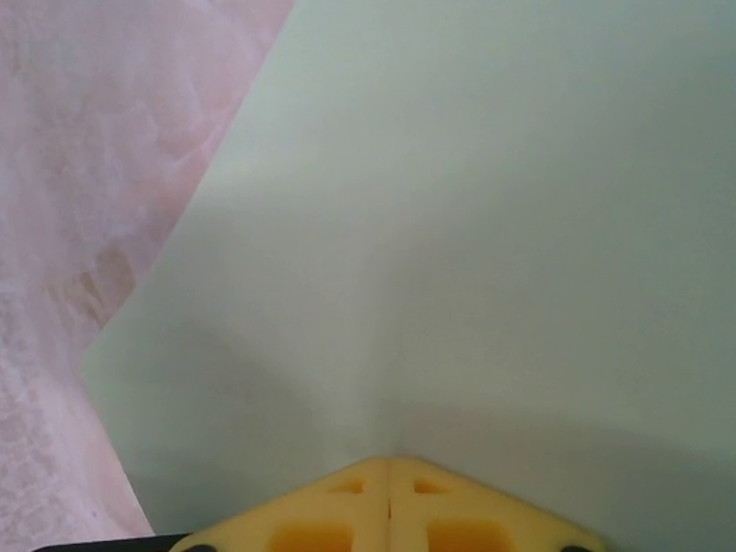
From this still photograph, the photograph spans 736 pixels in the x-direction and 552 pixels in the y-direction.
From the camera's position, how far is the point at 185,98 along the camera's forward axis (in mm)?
111

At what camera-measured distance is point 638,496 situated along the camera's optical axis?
6.5 centimetres

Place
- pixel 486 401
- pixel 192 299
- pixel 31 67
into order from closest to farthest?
pixel 486 401
pixel 192 299
pixel 31 67

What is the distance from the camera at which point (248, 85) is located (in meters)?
0.097

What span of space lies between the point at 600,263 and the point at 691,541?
0.113 ft

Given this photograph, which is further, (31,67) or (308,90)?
(31,67)

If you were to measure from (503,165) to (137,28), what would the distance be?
3.56 inches

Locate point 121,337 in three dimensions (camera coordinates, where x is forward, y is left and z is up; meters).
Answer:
(0.162, 0.071, -0.018)

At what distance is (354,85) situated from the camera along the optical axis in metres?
0.081

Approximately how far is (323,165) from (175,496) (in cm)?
12.1

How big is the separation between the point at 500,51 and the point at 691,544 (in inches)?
2.46

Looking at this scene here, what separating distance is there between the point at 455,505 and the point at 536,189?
0.043 m

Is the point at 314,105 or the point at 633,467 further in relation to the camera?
the point at 314,105

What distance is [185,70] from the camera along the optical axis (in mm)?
109

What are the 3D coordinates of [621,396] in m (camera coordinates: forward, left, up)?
(0.064, -0.030, -0.014)

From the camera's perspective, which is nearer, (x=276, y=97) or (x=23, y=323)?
(x=276, y=97)

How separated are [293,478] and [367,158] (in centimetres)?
7.2

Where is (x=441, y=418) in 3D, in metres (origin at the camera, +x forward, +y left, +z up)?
(0.084, -0.011, -0.022)

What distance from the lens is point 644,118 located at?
0.056 meters

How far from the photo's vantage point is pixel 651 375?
61 mm

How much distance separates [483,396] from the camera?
3.07 inches

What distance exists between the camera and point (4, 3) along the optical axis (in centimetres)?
16.2

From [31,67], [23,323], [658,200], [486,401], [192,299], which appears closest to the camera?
[658,200]
